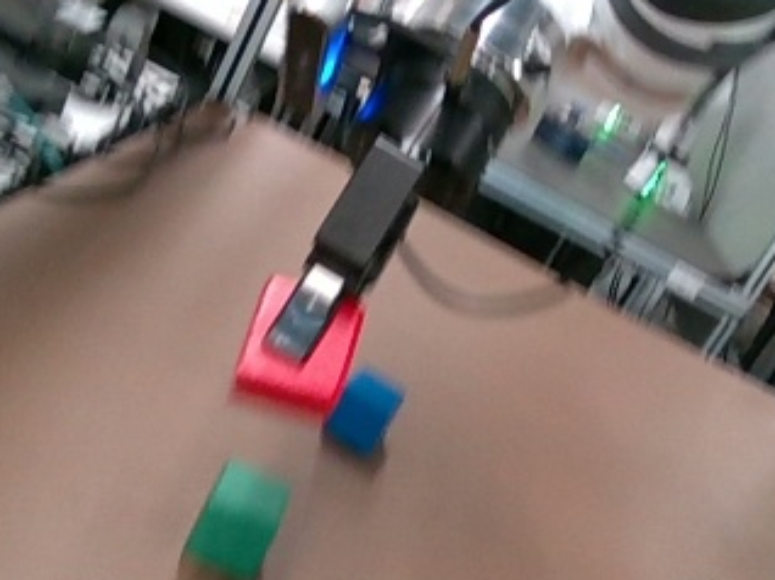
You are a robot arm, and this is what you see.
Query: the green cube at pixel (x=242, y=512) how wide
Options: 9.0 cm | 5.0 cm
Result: 5.0 cm
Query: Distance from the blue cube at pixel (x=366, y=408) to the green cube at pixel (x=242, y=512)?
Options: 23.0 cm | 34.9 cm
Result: 23.0 cm
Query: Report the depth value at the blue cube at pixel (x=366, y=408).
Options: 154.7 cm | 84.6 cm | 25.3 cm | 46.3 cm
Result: 84.6 cm
